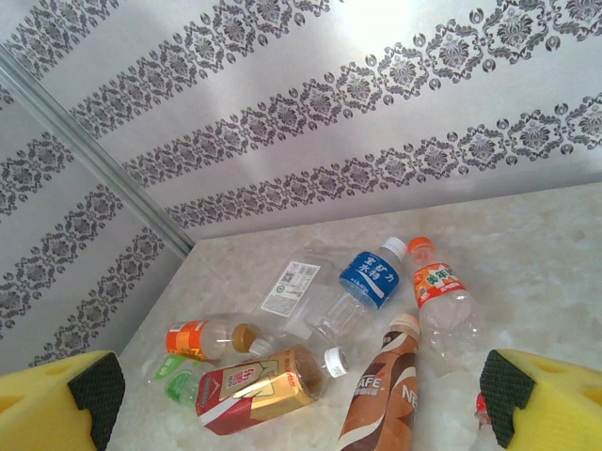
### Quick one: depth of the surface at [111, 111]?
67.8 centimetres

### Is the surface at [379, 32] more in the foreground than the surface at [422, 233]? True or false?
true

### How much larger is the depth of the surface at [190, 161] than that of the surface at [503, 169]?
21.2 centimetres

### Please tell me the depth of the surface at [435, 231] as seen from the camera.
51.6 centimetres

